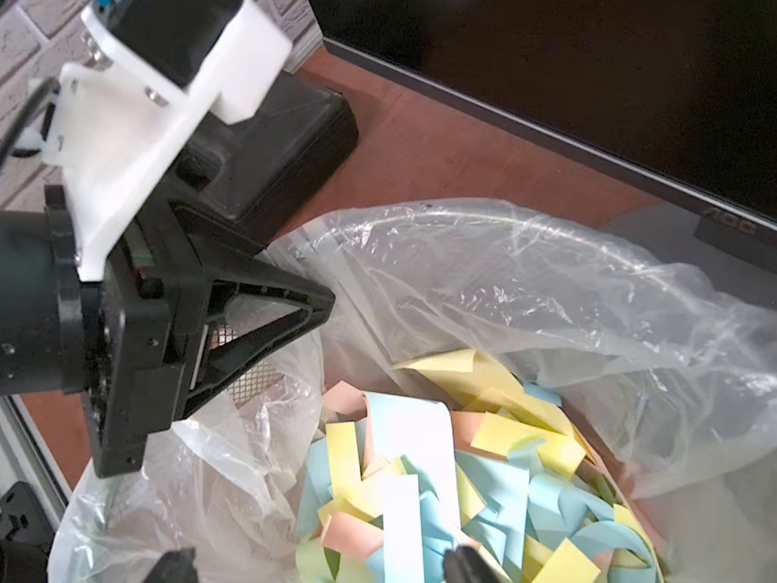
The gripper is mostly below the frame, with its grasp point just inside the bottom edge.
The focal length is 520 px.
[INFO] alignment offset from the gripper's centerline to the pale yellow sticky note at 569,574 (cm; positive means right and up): 11, -13
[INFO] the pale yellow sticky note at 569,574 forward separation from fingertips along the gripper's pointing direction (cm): 10
